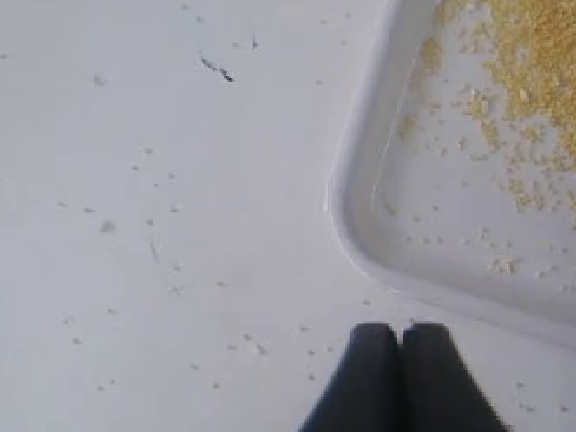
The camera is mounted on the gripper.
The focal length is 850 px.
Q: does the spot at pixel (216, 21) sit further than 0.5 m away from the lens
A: No.
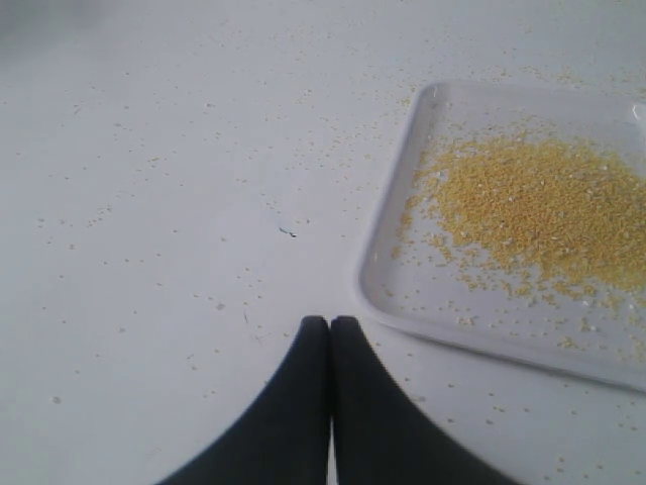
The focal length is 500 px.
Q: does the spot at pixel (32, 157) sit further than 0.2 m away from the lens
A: Yes.
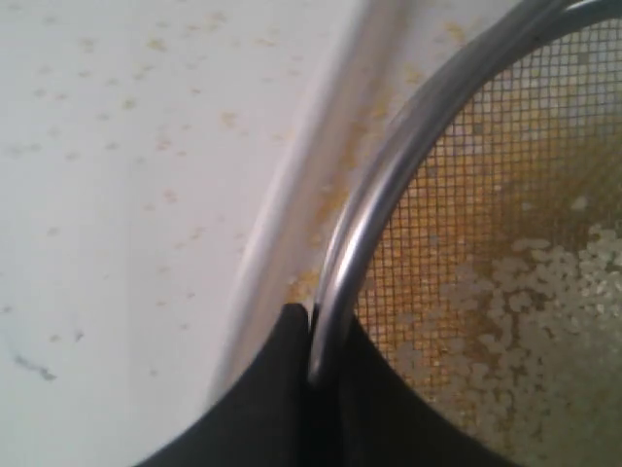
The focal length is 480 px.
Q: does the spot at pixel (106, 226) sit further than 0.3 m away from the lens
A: No.
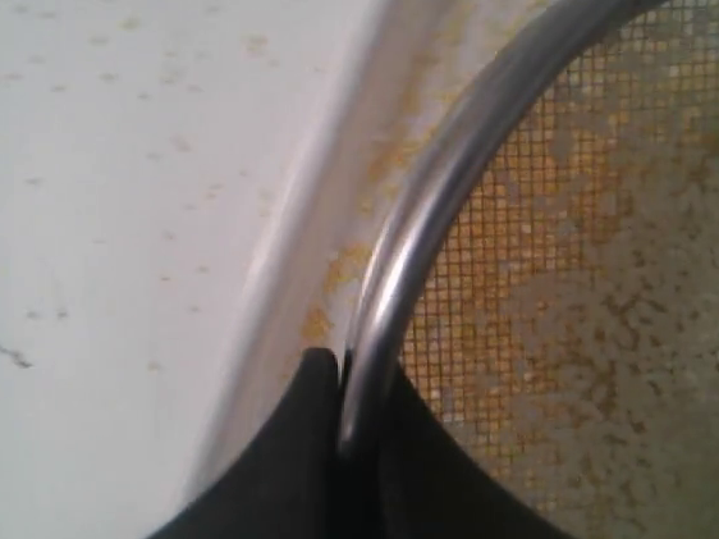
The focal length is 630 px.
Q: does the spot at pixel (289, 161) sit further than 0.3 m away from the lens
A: No.
